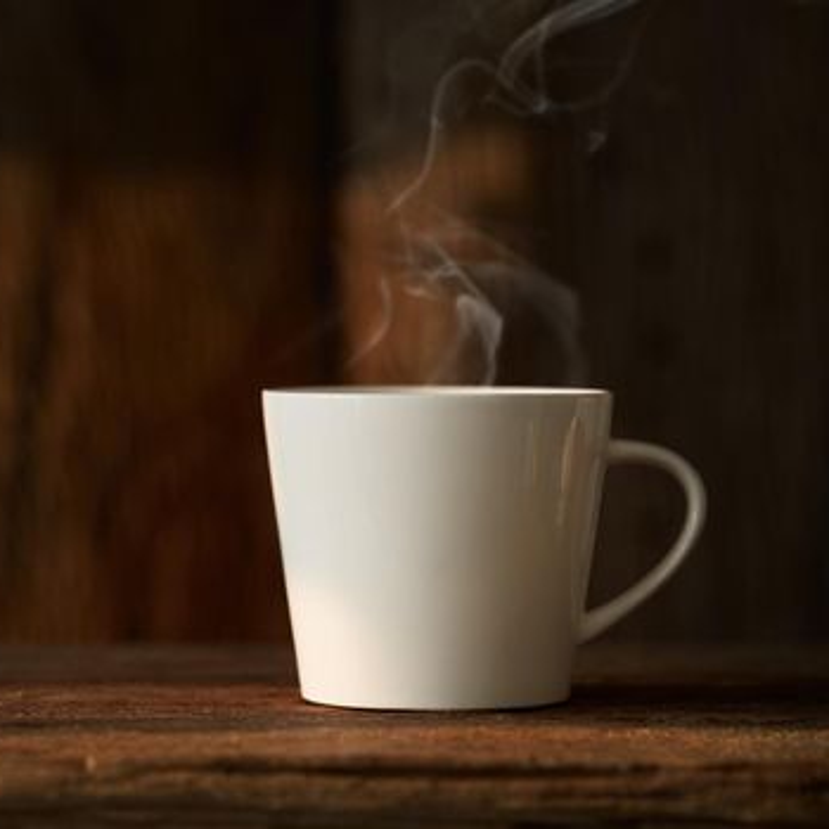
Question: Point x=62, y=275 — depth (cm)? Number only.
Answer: 102.5

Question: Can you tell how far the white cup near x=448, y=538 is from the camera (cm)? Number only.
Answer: 85.2

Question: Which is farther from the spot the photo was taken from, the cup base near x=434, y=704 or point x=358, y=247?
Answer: point x=358, y=247

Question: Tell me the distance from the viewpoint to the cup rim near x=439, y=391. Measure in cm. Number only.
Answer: 92.5

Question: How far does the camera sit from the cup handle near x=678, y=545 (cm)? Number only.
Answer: 89.6

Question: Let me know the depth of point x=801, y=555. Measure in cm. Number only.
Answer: 103.5

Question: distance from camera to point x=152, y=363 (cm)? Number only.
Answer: 102.5

